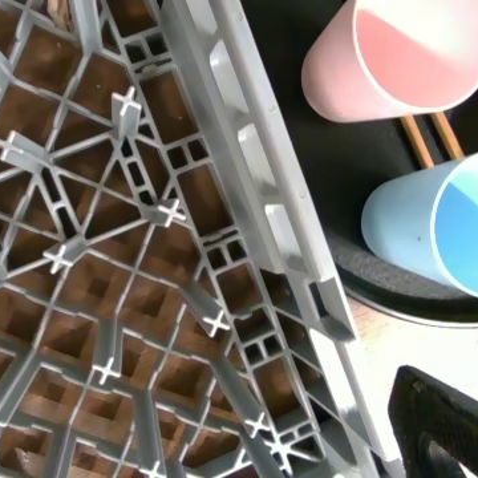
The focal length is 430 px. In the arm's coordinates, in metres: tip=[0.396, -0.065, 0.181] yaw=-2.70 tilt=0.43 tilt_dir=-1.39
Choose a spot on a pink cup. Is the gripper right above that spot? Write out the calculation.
Pink cup: at (422, 53)
Where the gripper would land: (149, 280)
Offset right in the picture ~ 0.142 m
Offset up in the picture ~ 0.127 m
Picture right, in the arm's axes = (cos(yaw), sin(yaw)) = (cos(-2.70), sin(-2.70)) = (-0.904, -0.427)
Picture up, in the arm's axes = (-sin(yaw), cos(yaw)) = (0.427, -0.904)
Move = offset right * picture right + offset up * picture up = 0.142 * (-0.904, -0.427) + 0.127 * (0.427, -0.904) = (-0.074, -0.175) m
New position = tip + move = (0.396, -0.065) + (-0.074, -0.175) = (0.322, -0.240) m
Length of the move = sqrt((-0.074)**2 + (-0.175)**2) = 0.190 m
Lined up (within 0.02 m)? 0.190 >= 0.02, so no
